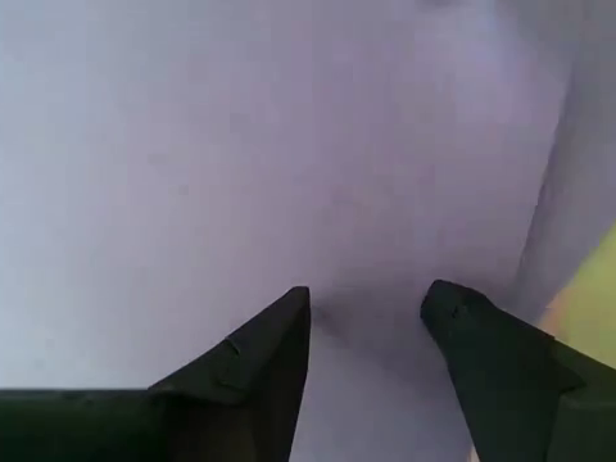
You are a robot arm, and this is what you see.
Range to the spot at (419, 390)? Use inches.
3.9 inches
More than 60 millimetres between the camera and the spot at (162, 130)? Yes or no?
yes
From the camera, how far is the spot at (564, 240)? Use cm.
9.9 centimetres
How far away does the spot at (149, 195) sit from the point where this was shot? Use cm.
12.5 centimetres
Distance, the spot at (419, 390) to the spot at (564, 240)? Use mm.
52 millimetres
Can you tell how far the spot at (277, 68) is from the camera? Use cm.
12.3 centimetres
